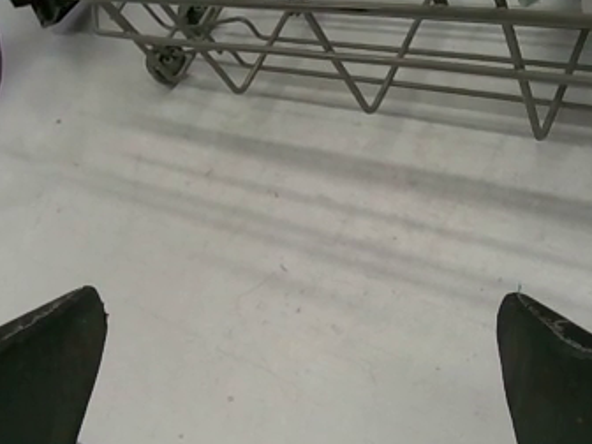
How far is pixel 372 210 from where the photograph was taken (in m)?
0.430

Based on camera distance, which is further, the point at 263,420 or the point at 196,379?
the point at 196,379

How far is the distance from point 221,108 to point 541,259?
0.282 m

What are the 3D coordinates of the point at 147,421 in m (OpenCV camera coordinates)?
(-0.092, 0.124, 0.428)

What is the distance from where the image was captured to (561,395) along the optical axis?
108 millimetres

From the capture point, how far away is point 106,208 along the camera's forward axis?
544mm

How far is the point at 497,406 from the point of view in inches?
13.32

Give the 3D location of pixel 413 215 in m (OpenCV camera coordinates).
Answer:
(0.071, -0.004, 0.415)

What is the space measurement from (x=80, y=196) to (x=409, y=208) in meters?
0.285

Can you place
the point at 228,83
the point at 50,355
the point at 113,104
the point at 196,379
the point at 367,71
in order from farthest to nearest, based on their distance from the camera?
the point at 113,104 → the point at 228,83 → the point at 367,71 → the point at 196,379 → the point at 50,355

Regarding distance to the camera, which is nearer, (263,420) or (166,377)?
(263,420)

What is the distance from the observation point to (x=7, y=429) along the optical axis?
0.352ft

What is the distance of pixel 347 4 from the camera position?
1.078 ft

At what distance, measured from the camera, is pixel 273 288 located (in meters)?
0.435

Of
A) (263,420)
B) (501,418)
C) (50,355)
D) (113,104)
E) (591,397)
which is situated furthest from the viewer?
(113,104)

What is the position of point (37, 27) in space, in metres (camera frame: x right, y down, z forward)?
(-0.270, -0.204, 0.736)

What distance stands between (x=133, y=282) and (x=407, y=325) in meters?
0.209

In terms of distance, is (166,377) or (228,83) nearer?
(166,377)

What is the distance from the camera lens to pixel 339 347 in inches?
15.51

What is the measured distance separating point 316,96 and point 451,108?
4.18 inches

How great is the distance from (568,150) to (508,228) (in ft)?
0.191

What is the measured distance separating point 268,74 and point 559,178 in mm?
245

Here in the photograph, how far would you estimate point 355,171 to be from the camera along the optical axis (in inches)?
17.78
